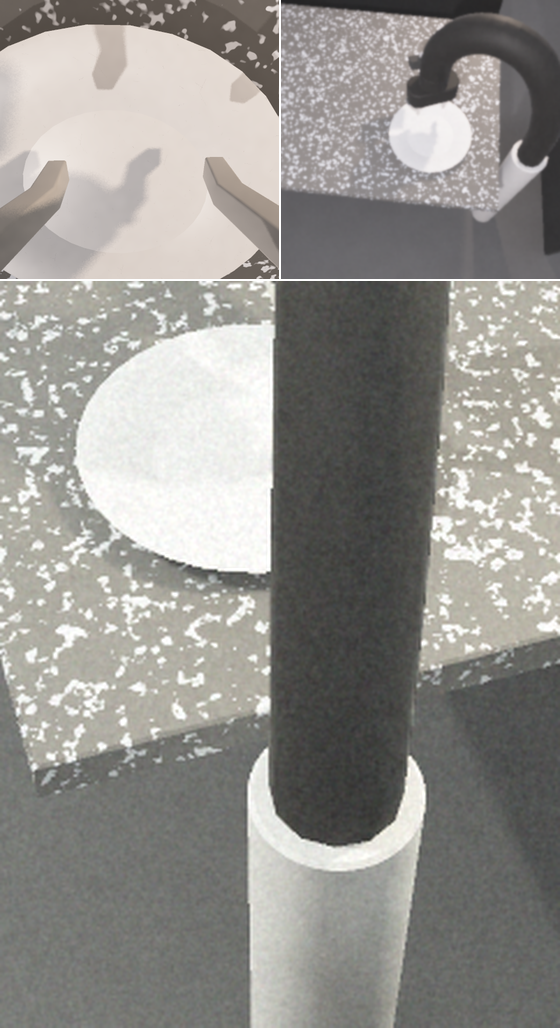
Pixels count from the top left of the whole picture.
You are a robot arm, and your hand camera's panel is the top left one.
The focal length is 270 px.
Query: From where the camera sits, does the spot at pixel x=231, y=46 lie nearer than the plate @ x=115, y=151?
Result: yes
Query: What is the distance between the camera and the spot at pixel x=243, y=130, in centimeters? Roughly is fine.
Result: 14 centimeters.
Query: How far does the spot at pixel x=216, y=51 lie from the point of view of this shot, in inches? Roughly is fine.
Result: Its depth is about 5 inches.
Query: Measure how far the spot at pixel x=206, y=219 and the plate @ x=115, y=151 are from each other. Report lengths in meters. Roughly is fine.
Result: It comes to 0.08 meters.
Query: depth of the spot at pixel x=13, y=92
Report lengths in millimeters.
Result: Roughly 132 millimeters.
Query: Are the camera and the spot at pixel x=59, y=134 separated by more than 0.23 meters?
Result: no
